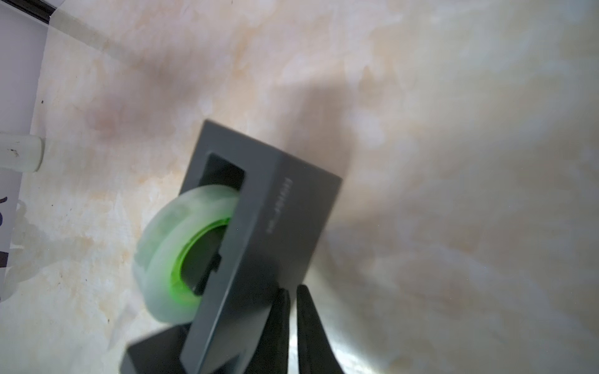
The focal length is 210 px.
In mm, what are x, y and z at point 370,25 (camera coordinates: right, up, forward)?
(44, 80, 116)

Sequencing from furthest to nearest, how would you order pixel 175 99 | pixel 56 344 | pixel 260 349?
1. pixel 56 344
2. pixel 175 99
3. pixel 260 349

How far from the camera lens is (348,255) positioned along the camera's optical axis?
0.108 metres

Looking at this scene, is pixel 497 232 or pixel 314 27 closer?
pixel 497 232

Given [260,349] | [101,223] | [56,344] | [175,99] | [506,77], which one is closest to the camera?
[260,349]

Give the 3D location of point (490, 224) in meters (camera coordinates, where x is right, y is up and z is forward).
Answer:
(0.079, -0.016, 0.083)

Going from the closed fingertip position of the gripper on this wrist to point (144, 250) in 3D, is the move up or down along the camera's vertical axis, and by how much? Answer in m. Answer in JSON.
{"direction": "up", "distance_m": 0.027}

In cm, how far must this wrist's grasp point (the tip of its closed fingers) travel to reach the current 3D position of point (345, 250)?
3.5

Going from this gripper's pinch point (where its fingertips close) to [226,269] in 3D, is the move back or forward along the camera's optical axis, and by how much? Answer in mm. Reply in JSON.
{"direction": "back", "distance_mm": 23}

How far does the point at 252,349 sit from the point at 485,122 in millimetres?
119

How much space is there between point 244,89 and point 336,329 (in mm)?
154

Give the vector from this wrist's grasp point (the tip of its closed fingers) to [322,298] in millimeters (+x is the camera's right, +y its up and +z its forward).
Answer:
(16, -8, 16)

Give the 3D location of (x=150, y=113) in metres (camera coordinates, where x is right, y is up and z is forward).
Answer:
(-0.146, 0.064, 0.216)

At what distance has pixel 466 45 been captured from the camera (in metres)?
0.094

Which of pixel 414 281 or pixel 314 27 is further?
pixel 314 27

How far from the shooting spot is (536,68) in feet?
0.269

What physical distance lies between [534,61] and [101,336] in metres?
0.372

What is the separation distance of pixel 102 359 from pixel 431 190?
1.047 feet

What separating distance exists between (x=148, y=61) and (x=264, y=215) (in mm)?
254

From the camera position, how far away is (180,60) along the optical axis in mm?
201

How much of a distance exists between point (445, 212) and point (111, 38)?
421 mm

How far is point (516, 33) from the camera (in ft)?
0.282

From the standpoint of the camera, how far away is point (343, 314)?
0.106 meters

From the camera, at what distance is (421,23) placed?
104 mm

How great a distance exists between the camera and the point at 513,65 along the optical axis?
8.5cm

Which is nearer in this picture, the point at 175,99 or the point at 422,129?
the point at 422,129

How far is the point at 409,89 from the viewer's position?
0.103 metres
